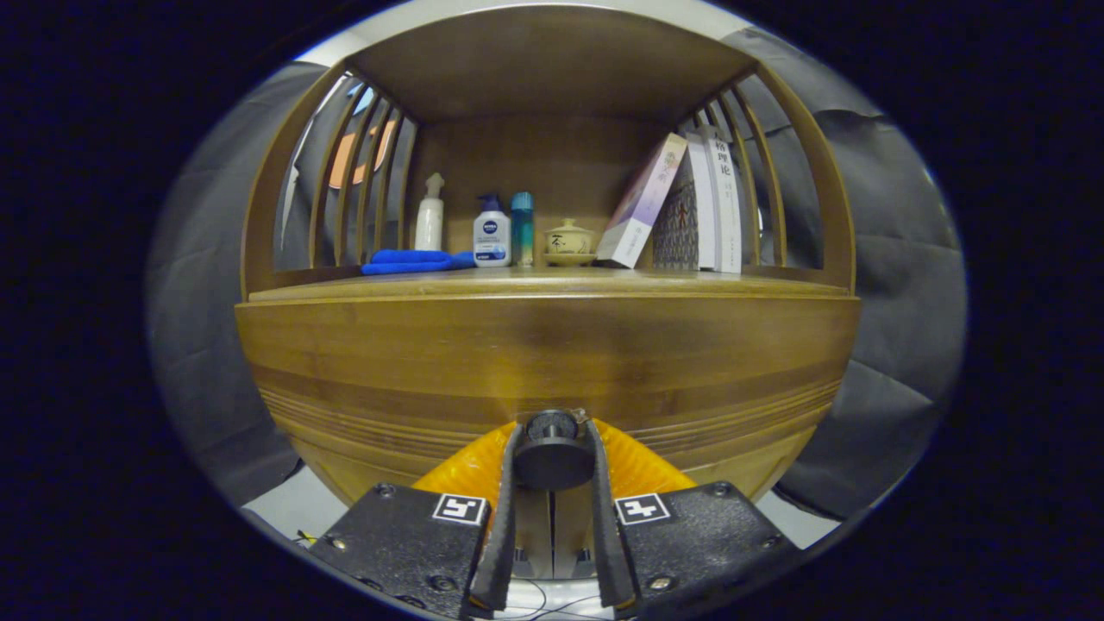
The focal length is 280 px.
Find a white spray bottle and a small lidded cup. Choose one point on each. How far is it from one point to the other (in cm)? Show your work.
White spray bottle: pixel (429, 215), depth: about 43.0 cm
Small lidded cup: pixel (570, 242), depth: about 44.0 cm
Offset across the image: about 26.3 cm
Depth offset = 44.0 - 43.0 = 1.0 cm
Straight-line distance = sqrt(offset across the image^2 + depth offset^2) = sqrt(26.3^2 + 1.0^2) = 26.3 cm
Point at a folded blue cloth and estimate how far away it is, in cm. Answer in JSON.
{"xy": [413, 260], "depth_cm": 36.1}
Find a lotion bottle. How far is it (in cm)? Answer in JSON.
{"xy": [492, 233], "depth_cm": 45.2}
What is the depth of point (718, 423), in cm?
17.0
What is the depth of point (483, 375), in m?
0.156
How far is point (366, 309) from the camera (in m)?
0.144
